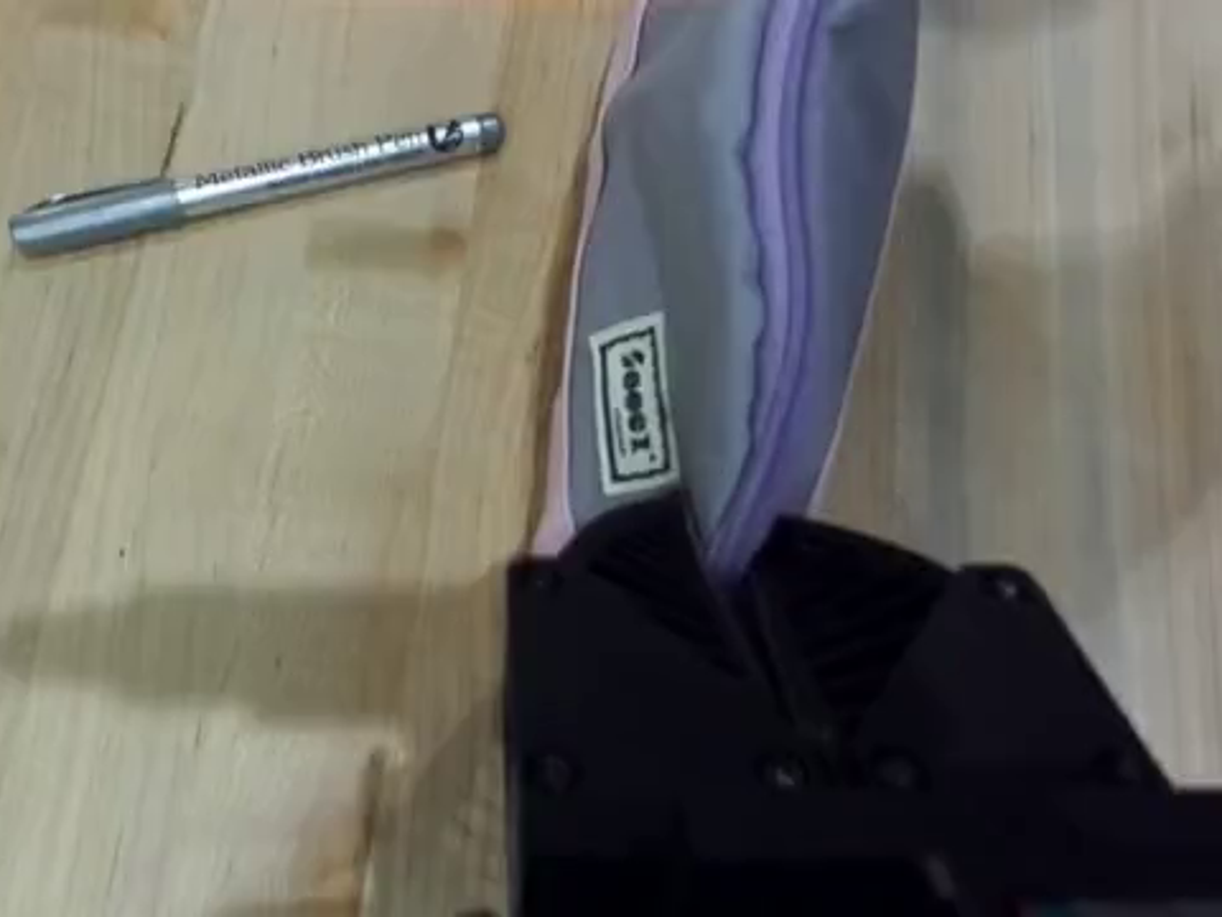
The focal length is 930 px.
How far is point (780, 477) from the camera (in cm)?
17.9
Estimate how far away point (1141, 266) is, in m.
0.309
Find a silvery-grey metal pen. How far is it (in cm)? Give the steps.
Location: (103, 215)
Opposite edges: (11, 233), (502, 135)
Size in the image = √((502 − 11)² + (233 − 135)²) = 501 px
Physical size ≈ 14.2 cm
Depth = focal length × physical size / size in the image = 930 × 14.2 / 501 = 26.4 cm
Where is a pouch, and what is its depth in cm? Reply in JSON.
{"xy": [759, 87], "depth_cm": 18.9}
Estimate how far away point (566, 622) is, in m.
0.151
